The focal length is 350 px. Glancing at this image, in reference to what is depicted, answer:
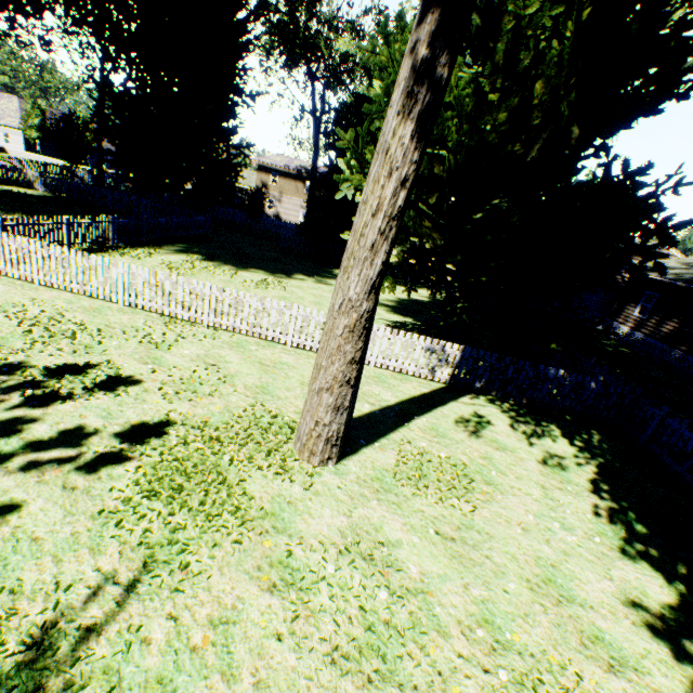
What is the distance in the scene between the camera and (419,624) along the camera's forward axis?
3.95 meters

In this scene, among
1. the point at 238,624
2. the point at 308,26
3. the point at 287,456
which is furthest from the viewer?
the point at 308,26

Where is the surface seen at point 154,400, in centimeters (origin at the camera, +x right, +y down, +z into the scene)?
(-363, 101, 655)

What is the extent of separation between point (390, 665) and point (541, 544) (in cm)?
329

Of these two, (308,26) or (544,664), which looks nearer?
(544,664)

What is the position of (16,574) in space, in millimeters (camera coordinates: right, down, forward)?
(-3336, 2306, 3506)

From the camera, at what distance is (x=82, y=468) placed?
4.83 meters

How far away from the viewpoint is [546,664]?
387 centimetres

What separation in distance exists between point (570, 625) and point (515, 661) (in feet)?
3.50

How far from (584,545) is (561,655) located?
7.26ft

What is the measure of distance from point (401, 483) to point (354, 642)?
262 centimetres

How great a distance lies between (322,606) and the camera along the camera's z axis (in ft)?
12.7

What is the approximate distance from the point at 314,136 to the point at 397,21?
18.6 meters

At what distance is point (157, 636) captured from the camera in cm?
331

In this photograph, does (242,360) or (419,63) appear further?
(242,360)

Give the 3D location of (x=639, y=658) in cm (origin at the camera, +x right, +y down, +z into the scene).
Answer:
(352, 375, 416)

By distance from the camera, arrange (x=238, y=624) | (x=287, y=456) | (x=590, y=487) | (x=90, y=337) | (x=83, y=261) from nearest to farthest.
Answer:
(x=238, y=624), (x=287, y=456), (x=590, y=487), (x=90, y=337), (x=83, y=261)

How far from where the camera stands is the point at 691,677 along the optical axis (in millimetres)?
4113

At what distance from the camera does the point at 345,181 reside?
11.3m

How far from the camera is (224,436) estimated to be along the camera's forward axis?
237 inches

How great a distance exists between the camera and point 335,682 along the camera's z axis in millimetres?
3293

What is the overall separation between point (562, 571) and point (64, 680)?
235 inches

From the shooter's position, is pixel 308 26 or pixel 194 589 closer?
pixel 194 589
